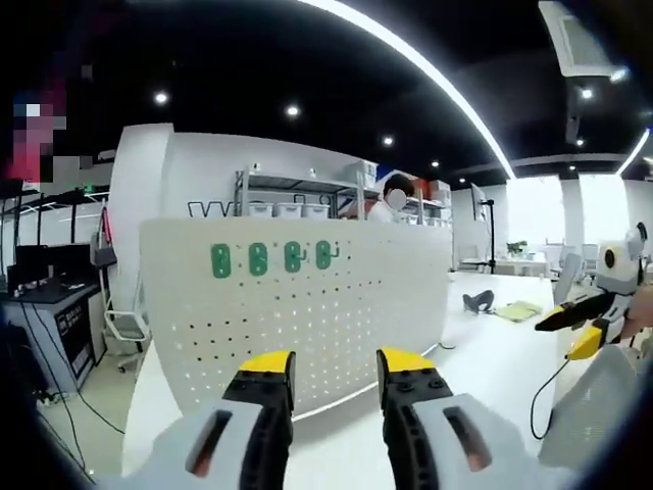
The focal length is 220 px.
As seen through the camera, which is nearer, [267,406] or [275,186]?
[267,406]

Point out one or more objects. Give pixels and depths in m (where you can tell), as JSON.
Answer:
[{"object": "person", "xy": [393, 194], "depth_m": 1.616}, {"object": "black cable", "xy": [535, 406]}, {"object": "white perforated mounting plate", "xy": [306, 307], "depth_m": 0.327}, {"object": "white table", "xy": [479, 357], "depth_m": 0.455}]

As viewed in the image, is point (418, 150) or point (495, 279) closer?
point (495, 279)

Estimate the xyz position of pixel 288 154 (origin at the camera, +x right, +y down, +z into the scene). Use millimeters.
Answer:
(-635, -1380, 2869)

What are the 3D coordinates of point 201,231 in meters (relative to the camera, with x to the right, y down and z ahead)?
(-0.167, -0.024, 0.239)

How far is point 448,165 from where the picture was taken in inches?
168.61

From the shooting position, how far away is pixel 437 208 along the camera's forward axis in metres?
4.594

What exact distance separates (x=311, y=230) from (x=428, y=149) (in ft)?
14.165

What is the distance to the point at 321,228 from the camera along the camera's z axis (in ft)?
1.106

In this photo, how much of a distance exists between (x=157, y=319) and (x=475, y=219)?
7.288 feet

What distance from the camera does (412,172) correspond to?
458.3 centimetres

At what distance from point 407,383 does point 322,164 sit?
3422mm

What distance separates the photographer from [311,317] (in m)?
0.333

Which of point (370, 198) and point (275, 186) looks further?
point (370, 198)

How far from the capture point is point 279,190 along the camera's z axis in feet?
9.019

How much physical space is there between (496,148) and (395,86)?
2026mm

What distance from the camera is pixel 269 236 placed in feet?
0.956

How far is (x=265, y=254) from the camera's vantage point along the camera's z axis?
28.9 centimetres
